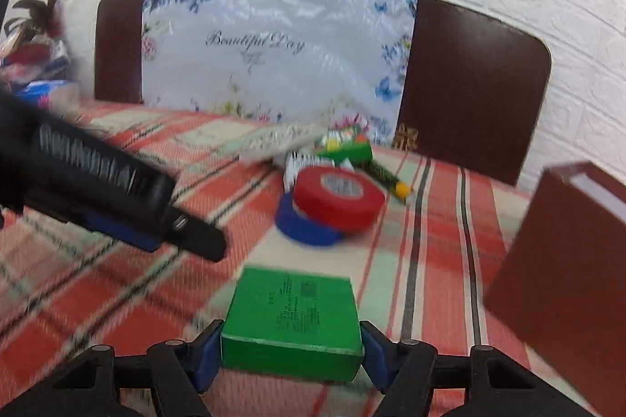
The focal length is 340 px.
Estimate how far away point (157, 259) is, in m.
0.21
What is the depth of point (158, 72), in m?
0.55
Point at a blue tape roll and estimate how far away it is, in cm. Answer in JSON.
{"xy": [305, 229], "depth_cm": 25.1}
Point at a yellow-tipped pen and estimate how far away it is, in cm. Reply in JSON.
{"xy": [389, 177], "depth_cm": 35.0}
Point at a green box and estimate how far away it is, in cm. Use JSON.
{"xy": [291, 317], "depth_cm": 12.6}
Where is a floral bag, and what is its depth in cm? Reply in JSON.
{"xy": [282, 50], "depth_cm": 46.3}
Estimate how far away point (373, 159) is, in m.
0.38
